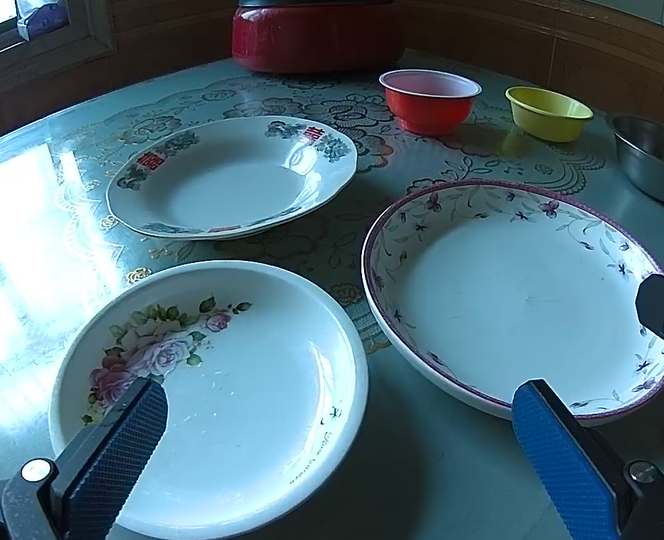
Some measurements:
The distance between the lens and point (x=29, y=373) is 8 in.
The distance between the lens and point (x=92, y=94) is 45 in.
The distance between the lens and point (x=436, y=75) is 18 in.
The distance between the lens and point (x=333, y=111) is 19 in.
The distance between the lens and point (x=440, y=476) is 6 in.
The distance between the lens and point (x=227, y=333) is 8 in.
